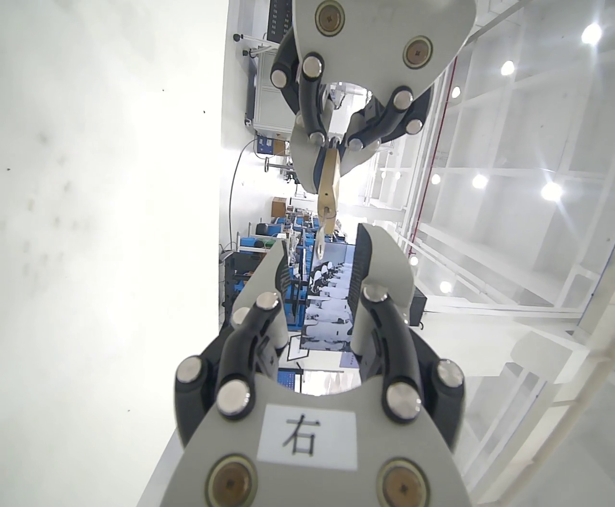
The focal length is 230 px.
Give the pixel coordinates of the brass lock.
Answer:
[328, 178]

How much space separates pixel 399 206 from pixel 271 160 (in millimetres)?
4686

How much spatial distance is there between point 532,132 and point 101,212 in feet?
20.946

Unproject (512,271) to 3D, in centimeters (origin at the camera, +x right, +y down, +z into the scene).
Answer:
(406.9, 63.5, 452.2)

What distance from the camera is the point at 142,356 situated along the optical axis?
0.307 m

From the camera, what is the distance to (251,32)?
2561 millimetres

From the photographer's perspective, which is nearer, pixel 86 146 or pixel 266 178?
pixel 86 146

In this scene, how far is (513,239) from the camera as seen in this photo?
460.0 centimetres

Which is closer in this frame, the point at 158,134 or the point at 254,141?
the point at 158,134

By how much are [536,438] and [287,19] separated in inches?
355.99

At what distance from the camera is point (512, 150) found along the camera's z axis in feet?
15.071

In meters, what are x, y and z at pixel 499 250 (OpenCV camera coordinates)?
(4.076, 0.214, 4.870)

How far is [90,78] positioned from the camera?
0.177 meters

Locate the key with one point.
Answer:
(321, 239)

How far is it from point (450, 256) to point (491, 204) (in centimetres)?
157.3

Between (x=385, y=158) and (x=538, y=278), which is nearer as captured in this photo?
(x=538, y=278)

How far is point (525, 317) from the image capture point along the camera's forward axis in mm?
3928

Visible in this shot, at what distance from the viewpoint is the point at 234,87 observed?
236.3cm

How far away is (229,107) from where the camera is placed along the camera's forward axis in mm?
2336
